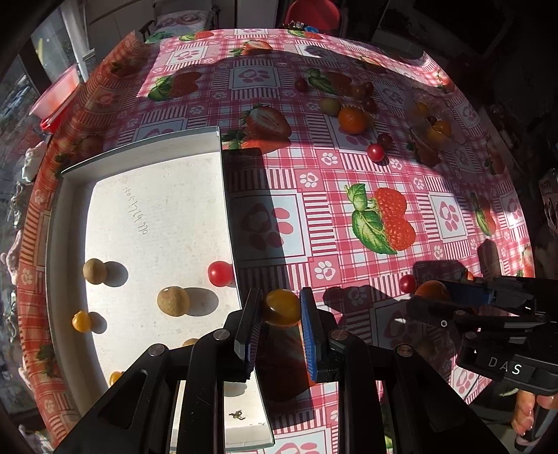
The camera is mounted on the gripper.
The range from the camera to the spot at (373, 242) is 207 mm.
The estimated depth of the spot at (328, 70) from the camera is 292 mm.
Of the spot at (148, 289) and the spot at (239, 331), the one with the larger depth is the spot at (148, 289).
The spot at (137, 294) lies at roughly 160 mm from the camera.
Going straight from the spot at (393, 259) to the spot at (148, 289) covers 242 mm.
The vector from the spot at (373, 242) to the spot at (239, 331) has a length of 173 mm.
